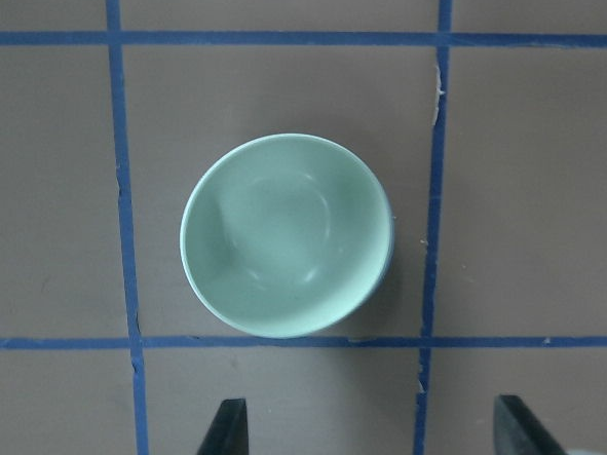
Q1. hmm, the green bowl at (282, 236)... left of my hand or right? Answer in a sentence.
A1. For the green bowl at (282, 236), it's left.

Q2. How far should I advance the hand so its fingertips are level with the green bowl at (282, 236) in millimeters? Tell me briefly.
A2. 212mm from the fingertips.

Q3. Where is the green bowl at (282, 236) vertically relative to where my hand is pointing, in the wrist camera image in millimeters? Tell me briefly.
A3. Approximately 39mm up.

